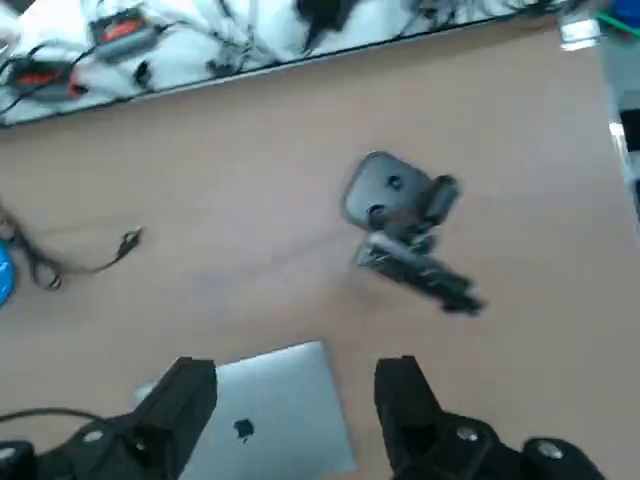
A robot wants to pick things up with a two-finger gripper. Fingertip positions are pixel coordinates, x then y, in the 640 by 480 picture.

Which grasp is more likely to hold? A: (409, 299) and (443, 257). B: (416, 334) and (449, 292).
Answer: A

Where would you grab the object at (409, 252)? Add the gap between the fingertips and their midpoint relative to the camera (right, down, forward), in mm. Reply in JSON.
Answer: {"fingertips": [[380, 284], [437, 242]], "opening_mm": 80, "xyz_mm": [97, 22, 440]}

